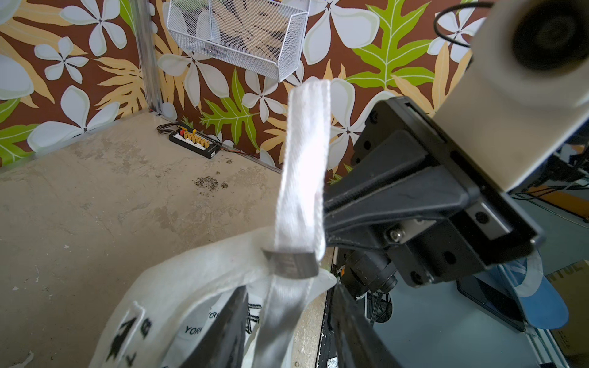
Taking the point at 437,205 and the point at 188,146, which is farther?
the point at 188,146

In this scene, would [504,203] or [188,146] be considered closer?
[504,203]

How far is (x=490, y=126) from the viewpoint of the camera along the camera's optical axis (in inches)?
3.72

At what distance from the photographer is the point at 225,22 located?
534mm

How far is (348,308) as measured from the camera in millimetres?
77

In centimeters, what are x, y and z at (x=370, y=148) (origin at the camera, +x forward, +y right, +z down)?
(14.4, 5.4, -2.1)

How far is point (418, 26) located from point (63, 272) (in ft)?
2.520

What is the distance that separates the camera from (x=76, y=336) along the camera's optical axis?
29.3cm

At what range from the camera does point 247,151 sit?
75.5 cm

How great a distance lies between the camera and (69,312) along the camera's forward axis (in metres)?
0.307

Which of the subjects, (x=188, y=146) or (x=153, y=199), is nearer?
(x=153, y=199)

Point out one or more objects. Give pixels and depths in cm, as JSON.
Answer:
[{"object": "white strap", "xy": [302, 159], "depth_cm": 6.9}]

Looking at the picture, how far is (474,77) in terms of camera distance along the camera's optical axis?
3.66 inches

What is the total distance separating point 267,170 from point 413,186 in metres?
0.579

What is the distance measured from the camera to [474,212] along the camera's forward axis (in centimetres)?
10.5

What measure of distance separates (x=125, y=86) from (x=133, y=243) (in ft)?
1.636

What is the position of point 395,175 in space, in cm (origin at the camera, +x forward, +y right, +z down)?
(10.3, 5.2, -0.2)

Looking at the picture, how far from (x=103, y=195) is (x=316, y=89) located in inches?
21.97
